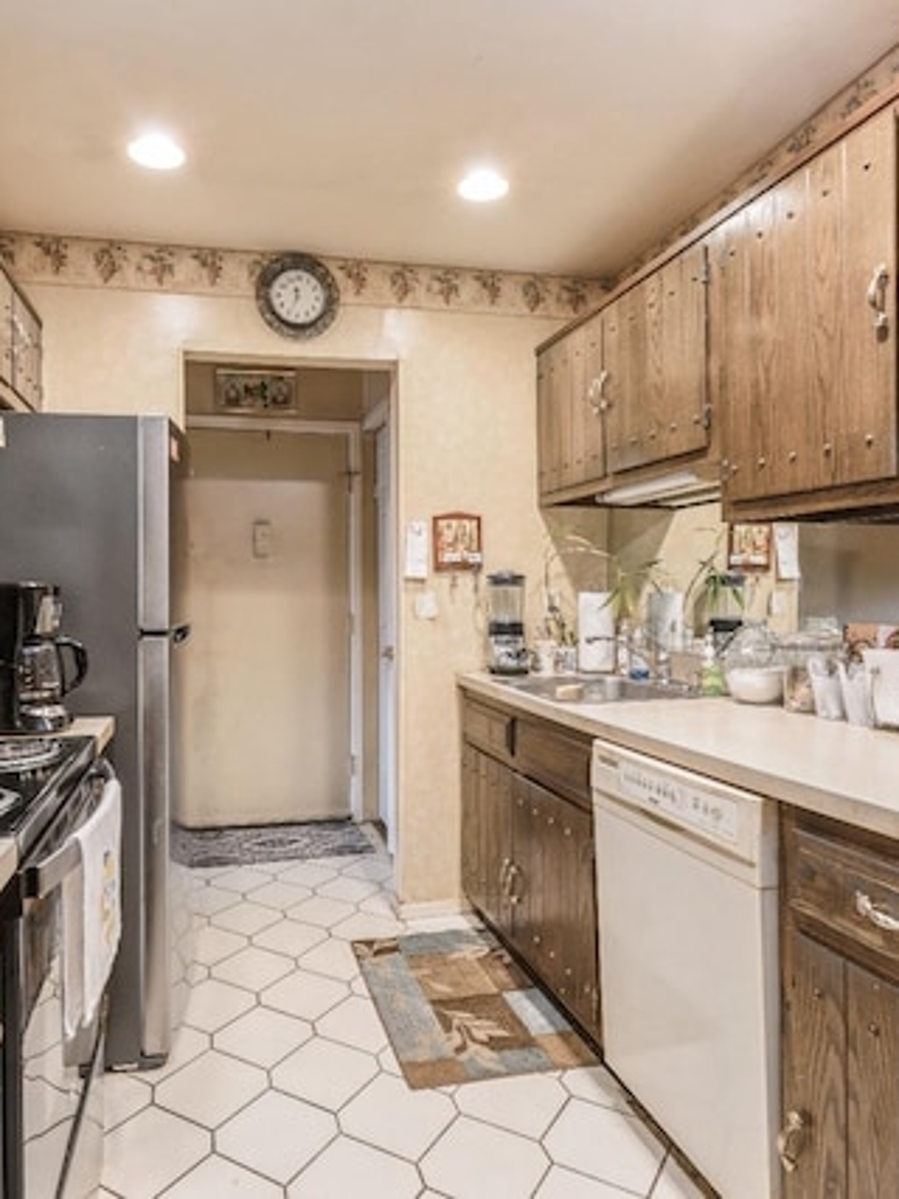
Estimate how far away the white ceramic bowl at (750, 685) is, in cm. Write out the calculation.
Opposite edges: (726, 686), (784, 684)
Real size ≈ 16.0 cm
Size in the image = √((784 − 726)² + (686 − 684)²) = 58 px
Focal length ≈ 820 px
Distance = focal length × real size / size in the image = 820 × 16.0 / 58 = 226.2 cm
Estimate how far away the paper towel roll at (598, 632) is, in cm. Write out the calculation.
Opposite edges: (595, 591), (596, 673)
Real size ≈ 30.9 cm
Size in the image = √((596 − 595)² + (673 − 591)²) = 82 px
Distance = focal length × real size / size in the image = 820 × 30.9 / 82 = 309.0 cm
